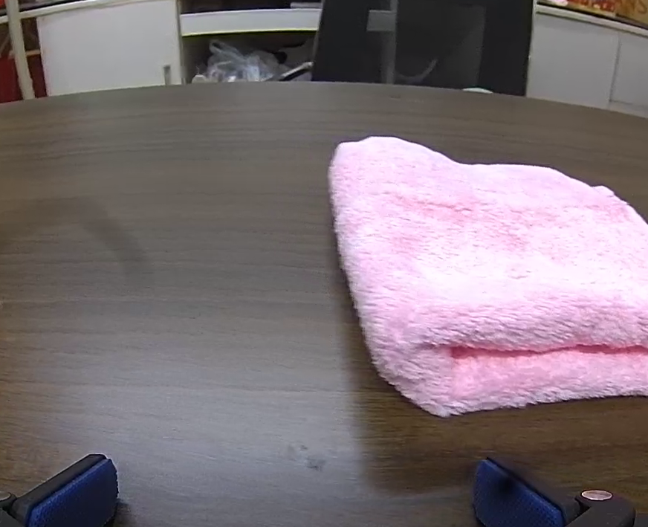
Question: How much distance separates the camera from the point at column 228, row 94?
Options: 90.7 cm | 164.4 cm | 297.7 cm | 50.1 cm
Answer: 50.1 cm

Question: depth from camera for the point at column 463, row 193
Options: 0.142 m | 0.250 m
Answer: 0.250 m

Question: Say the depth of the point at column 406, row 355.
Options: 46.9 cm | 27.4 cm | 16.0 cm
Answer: 16.0 cm

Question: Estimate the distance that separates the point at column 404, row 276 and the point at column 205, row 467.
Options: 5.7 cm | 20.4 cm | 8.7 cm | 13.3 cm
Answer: 8.7 cm

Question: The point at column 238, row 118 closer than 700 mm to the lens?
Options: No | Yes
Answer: Yes

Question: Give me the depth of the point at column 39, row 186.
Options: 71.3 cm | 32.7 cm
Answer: 32.7 cm

